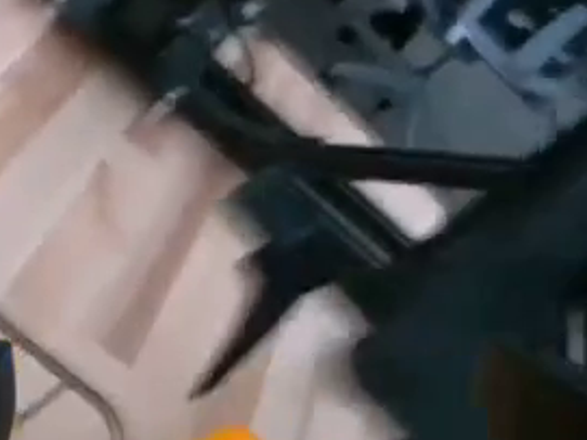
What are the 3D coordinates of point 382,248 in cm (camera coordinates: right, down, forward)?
(7.6, 2.6, 64.8)

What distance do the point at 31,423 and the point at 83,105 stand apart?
0.236 metres

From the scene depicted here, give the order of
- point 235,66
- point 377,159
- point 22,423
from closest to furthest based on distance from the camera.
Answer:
point 22,423 < point 377,159 < point 235,66

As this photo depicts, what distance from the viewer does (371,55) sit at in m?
2.864

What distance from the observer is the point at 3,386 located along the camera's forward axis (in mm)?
95

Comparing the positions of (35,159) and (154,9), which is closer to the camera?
(35,159)

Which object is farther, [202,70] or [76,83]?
[202,70]

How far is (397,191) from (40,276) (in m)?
0.442

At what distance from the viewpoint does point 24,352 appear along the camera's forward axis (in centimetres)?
36.6

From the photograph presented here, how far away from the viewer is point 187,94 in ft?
1.824

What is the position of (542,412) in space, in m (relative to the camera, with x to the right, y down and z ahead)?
(0.032, 0.025, 0.095)

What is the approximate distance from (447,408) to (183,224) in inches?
12.30

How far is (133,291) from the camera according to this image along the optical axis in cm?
44.0

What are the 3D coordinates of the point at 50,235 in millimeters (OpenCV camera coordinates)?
(-151, 9, 418)

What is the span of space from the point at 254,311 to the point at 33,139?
9.19 inches

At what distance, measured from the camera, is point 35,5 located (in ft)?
1.664

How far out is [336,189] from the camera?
0.646 m

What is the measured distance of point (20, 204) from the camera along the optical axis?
41.3cm

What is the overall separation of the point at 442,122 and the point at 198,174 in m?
2.423

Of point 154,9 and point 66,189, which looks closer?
point 66,189

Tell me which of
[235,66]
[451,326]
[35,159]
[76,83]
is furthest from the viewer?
[235,66]

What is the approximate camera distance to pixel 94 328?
1.337 feet

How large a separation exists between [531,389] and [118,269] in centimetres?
37.2
